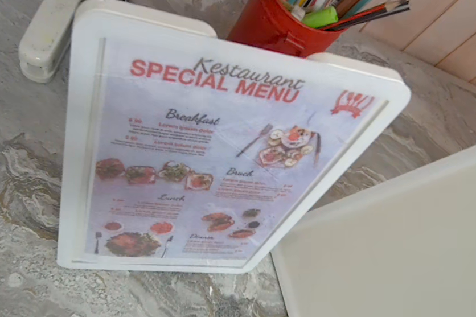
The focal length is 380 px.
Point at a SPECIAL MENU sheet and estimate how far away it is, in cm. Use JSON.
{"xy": [205, 165], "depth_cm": 22.2}
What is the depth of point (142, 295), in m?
0.32
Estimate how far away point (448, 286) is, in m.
0.25
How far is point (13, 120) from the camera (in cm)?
32.9
